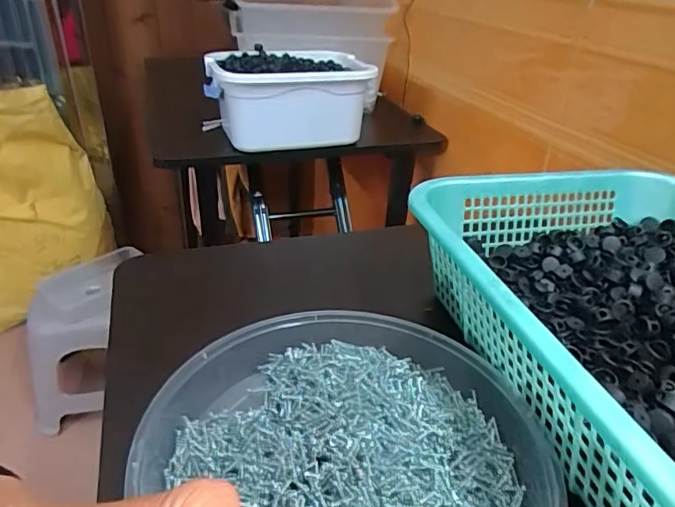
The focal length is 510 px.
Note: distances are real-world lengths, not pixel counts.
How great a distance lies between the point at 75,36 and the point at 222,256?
1.228m

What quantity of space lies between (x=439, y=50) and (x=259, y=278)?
24.52 inches

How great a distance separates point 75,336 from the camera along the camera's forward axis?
113.0cm

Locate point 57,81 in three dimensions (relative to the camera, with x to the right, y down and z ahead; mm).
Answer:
(-804, -495, 1475)

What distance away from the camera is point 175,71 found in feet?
4.290

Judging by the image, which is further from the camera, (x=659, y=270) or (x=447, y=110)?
(x=447, y=110)

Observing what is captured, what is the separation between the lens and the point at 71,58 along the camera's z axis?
145.1cm

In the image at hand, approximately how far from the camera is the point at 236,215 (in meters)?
1.679

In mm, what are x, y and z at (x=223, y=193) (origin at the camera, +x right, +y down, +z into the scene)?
(-358, -190, 1615)

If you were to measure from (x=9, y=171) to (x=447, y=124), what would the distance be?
1143mm

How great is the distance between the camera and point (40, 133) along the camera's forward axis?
53.26 inches

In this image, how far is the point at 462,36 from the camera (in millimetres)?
860

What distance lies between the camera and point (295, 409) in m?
0.342

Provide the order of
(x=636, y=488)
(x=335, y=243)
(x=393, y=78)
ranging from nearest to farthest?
(x=636, y=488)
(x=335, y=243)
(x=393, y=78)

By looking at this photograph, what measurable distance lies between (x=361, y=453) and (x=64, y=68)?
1.564 m

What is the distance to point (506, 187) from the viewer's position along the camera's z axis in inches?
19.25

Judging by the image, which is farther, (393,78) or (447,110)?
(393,78)

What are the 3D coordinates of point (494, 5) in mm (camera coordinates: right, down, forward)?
(228, -362, 748)

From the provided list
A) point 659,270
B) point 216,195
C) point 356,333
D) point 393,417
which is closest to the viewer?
point 393,417

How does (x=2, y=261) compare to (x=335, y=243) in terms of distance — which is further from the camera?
(x=2, y=261)

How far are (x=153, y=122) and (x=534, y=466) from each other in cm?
138.8

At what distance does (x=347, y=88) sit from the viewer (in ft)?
2.640

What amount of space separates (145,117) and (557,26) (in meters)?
1.147
